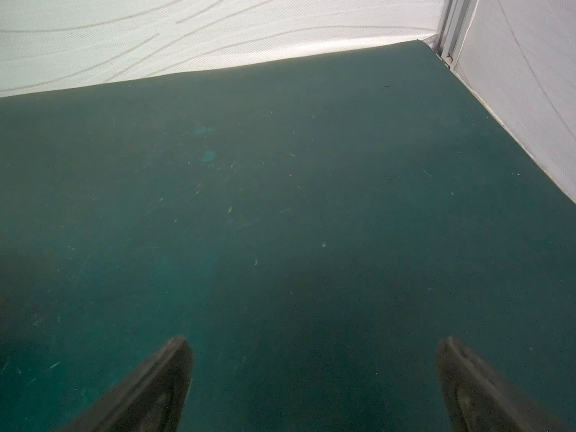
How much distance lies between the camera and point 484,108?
30.5 centimetres

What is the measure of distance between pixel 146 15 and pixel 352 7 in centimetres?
28.2

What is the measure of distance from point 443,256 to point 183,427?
202 mm

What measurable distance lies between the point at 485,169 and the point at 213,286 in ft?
0.900

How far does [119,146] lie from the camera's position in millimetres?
308

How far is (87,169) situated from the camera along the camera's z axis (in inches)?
11.33

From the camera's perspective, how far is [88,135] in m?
0.324

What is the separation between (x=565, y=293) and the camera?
0.559 feet

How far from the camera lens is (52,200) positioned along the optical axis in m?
0.265

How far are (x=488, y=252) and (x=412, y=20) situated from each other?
0.341 m

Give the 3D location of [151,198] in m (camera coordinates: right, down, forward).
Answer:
(-0.128, -0.016, 0.255)

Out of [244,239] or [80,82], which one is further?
[80,82]

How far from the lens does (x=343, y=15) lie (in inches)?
14.01

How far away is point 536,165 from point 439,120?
10.6 cm

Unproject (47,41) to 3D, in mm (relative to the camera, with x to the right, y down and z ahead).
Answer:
(-329, -223, 372)

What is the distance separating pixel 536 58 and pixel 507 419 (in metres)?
0.352

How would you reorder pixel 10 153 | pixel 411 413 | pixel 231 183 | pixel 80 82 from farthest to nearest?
pixel 80 82, pixel 10 153, pixel 231 183, pixel 411 413

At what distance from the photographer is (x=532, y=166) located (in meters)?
0.244

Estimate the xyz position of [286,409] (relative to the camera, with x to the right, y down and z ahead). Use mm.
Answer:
(0, 104, 152)

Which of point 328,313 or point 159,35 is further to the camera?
point 159,35

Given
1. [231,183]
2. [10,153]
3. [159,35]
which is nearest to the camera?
[231,183]

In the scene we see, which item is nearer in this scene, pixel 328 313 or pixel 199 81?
pixel 328 313

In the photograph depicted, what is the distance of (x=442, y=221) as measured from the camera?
0.212 metres
